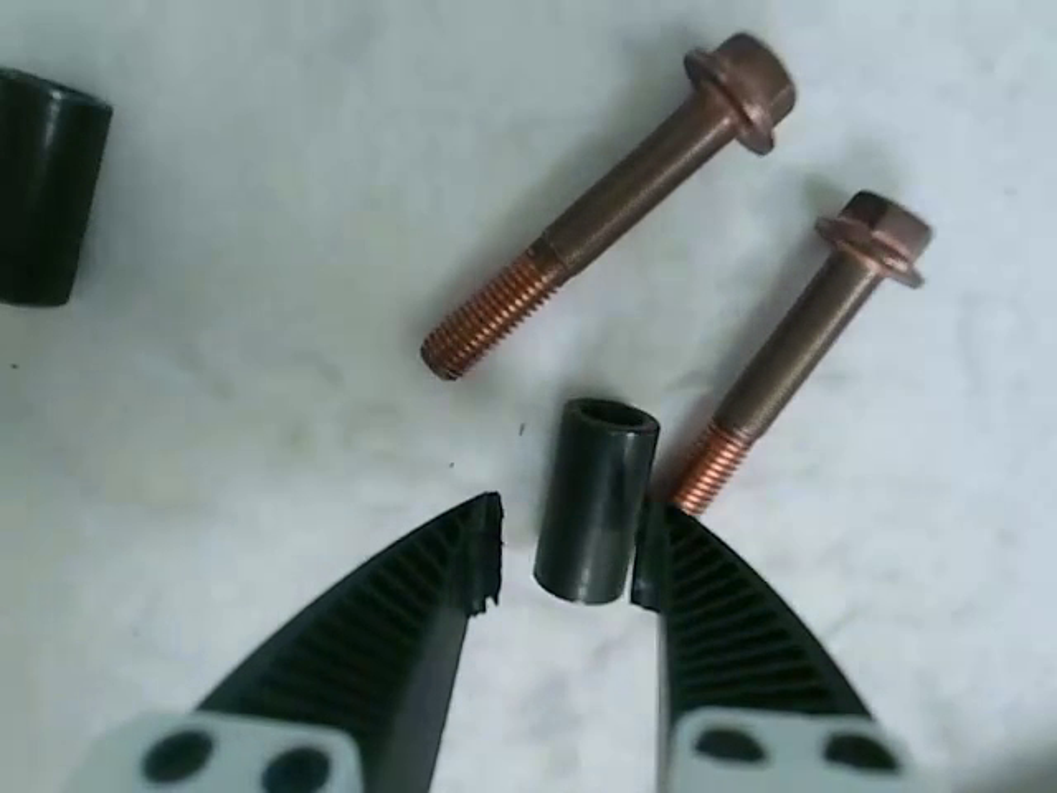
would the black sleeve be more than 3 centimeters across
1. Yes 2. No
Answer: 2.
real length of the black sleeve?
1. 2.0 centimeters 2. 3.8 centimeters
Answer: 2.
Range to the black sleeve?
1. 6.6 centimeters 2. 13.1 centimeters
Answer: 2.
